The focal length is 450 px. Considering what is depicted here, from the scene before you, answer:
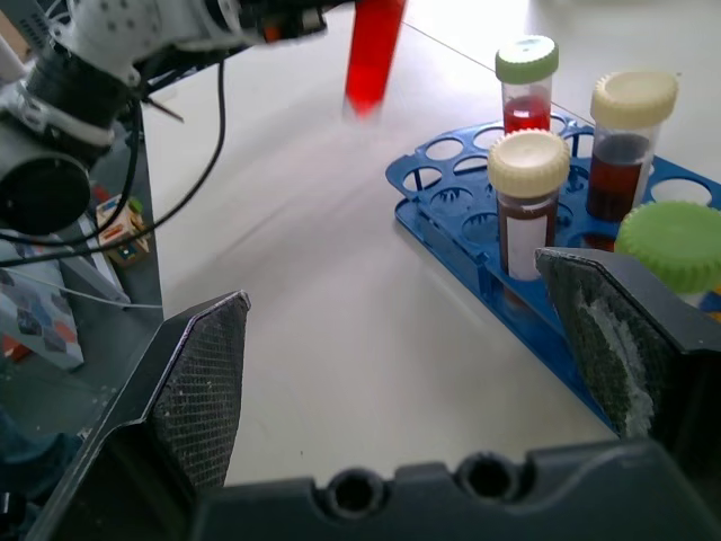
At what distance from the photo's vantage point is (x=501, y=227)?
21.9 cm

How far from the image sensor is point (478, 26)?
0.569 meters

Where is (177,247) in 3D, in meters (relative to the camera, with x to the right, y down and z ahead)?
(-0.160, -0.021, 0.398)

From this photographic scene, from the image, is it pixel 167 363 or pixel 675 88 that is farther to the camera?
pixel 675 88

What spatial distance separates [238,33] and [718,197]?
0.296 meters

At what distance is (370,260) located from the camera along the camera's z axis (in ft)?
1.108

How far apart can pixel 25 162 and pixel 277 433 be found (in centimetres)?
23.3

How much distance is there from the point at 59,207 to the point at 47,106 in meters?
0.067

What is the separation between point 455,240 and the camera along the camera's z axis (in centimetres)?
27.4

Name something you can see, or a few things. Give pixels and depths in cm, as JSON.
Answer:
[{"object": "held red tube", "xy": [372, 51], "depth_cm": 17.9}, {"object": "rack", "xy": [445, 210], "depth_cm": 29.4}]

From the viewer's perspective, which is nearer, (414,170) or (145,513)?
(145,513)

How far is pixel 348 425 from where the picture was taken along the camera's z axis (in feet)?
0.842

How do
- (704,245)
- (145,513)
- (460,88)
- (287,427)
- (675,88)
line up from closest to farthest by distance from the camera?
(145,513) → (704,245) → (675,88) → (287,427) → (460,88)

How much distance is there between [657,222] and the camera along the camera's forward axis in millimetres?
159

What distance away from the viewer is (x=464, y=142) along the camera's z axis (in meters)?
0.329

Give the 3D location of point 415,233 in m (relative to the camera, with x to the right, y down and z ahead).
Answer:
(0.045, -0.028, 0.337)

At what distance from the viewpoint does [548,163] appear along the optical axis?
187 millimetres

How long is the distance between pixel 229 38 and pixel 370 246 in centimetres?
17.2
